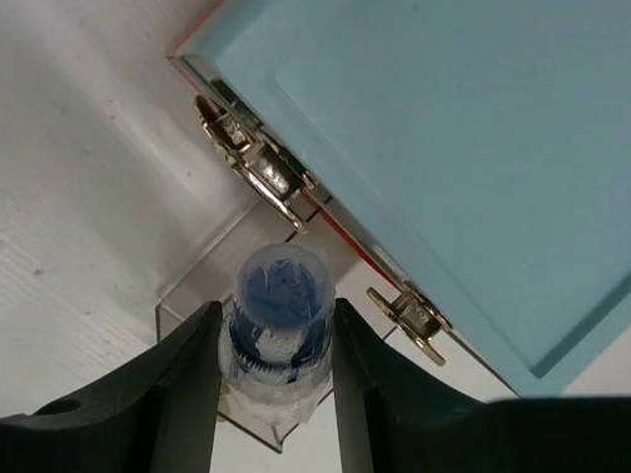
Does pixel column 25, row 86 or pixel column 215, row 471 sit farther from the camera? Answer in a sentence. It's pixel column 215, row 471.
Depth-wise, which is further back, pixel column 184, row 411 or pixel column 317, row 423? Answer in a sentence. It would be pixel column 317, row 423.
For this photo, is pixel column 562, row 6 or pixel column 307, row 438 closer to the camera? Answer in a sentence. Pixel column 562, row 6 is closer.
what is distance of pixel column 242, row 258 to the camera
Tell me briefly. Depth: 0.279 m.
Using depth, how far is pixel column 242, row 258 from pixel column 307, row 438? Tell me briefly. Best guess: 0.143 m.
